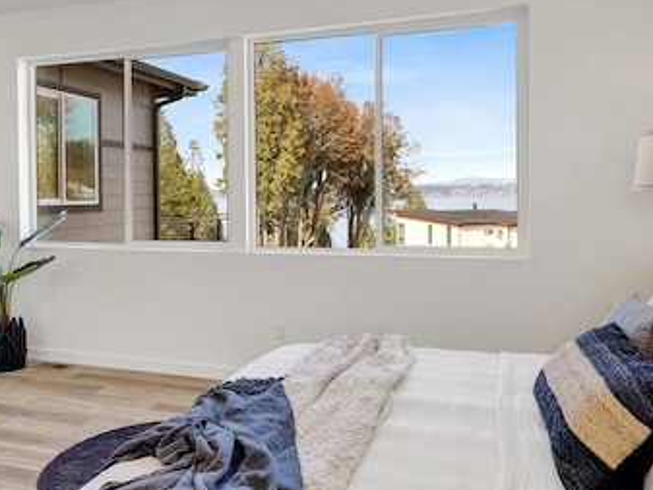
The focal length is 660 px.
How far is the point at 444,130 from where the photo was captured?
4.23m

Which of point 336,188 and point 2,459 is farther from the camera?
point 336,188

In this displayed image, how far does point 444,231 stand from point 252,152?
139 centimetres

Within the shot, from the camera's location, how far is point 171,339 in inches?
182

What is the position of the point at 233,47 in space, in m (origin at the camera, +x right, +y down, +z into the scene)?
(-0.64, -1.34, 4.43)

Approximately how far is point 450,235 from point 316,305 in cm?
96

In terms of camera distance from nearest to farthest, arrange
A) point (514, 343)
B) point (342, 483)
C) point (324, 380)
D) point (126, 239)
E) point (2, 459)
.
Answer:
point (342, 483) < point (324, 380) < point (2, 459) < point (514, 343) < point (126, 239)

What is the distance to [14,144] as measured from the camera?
487 centimetres

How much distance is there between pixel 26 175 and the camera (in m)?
4.97

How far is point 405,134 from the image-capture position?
4.29m

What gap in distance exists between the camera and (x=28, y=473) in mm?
2850

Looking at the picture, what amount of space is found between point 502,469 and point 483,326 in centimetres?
246

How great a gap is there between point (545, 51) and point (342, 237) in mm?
1630

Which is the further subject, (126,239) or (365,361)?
(126,239)

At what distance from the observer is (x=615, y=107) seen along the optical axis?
12.6 ft

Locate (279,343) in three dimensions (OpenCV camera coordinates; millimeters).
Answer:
(-324, 670, 4435)

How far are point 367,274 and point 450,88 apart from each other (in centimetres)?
127

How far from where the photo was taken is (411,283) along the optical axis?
13.7ft

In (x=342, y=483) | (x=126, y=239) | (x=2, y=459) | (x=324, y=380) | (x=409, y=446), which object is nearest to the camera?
(x=342, y=483)

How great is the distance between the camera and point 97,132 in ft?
16.6

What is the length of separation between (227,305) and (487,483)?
3094 mm

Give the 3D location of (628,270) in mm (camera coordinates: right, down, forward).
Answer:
(1661, 142, 3865)

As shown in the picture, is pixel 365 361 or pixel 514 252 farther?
pixel 514 252
